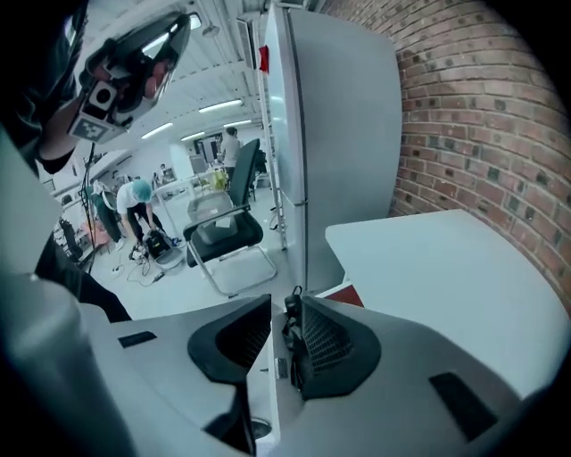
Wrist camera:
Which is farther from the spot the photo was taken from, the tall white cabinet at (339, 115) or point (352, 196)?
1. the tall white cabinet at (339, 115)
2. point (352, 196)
2.
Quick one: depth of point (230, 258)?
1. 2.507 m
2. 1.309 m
2.
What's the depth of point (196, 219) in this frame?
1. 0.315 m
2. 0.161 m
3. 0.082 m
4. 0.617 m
4.
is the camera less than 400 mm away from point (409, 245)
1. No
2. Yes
2.
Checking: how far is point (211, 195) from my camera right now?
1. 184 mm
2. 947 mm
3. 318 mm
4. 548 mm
2.
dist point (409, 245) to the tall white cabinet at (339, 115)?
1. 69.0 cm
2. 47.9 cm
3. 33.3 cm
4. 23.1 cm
2.
